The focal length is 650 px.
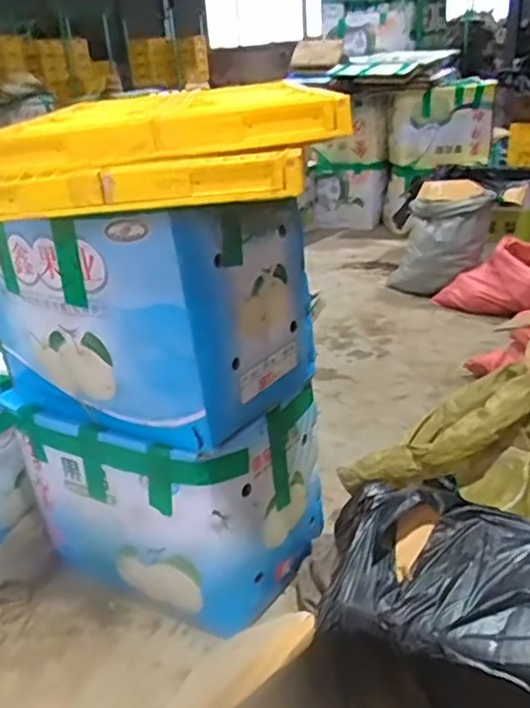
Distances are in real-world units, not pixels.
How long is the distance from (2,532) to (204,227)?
2.632 feet

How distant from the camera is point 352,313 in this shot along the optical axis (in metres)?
2.541

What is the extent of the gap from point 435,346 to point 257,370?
1.431 m

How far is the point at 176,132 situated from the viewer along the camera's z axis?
0.665 metres

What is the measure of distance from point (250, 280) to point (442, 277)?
6.664ft

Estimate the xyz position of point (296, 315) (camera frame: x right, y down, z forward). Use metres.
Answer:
(0.051, -0.062, 1.046)

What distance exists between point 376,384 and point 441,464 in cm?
87.8

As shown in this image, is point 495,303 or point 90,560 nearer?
point 90,560

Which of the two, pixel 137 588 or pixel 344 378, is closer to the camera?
pixel 137 588

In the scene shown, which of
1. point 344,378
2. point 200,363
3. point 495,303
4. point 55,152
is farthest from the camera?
point 495,303

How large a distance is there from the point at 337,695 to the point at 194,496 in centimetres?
42.2

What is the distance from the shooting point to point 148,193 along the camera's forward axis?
667mm

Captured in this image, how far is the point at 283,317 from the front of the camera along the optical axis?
1.010m

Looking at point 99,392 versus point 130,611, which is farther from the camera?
point 130,611

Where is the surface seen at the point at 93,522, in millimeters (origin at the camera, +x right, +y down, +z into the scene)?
(-290, 284, 1083)

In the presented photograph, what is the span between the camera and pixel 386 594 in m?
0.600

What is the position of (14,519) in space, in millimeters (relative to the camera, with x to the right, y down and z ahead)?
(-504, 331, 1289)

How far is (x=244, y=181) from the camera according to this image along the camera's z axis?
647mm

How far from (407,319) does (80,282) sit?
1.853m

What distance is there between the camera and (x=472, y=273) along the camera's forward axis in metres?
2.601

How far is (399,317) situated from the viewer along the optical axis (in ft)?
8.322

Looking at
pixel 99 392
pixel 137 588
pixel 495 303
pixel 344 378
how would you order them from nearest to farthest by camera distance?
pixel 99 392, pixel 137 588, pixel 344 378, pixel 495 303

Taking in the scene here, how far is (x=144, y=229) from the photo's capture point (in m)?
0.789
